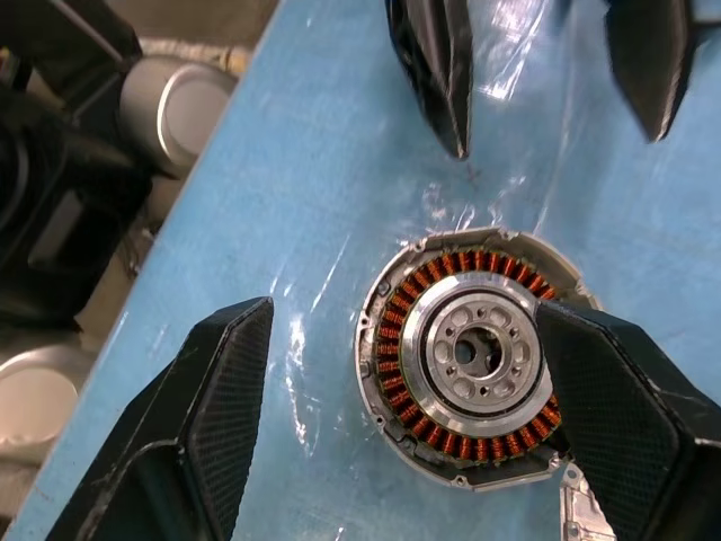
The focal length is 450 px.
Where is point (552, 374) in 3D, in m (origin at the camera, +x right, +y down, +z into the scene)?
(0.043, 0.022, 0.096)

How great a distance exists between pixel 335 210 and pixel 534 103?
0.365 feet

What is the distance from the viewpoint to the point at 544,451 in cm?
14.6

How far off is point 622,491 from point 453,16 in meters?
0.137

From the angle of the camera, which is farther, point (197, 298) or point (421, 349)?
point (197, 298)

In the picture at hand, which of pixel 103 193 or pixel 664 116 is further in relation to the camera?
pixel 103 193

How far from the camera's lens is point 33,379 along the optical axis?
9.69 inches

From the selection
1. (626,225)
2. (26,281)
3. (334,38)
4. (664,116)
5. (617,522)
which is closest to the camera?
(617,522)

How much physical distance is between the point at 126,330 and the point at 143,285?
0.022m

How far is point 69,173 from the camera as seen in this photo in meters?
0.276

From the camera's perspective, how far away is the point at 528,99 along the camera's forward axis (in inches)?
8.53

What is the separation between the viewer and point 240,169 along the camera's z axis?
0.221 meters

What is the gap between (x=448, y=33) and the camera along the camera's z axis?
0.140 m

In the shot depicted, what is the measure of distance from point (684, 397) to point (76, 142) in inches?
13.00

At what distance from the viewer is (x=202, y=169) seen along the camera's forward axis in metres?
0.224

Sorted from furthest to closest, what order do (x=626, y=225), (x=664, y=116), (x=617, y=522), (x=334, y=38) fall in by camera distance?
(x=334, y=38) → (x=626, y=225) → (x=664, y=116) → (x=617, y=522)

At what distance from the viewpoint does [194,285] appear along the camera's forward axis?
0.687ft

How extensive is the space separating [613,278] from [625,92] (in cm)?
8.2

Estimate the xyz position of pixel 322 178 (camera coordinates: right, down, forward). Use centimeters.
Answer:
(-1.6, -4.6, 21.6)

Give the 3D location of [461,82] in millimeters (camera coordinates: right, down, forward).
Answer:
(35, -63, 147)

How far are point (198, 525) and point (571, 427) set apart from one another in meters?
0.070

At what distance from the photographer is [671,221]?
198 millimetres
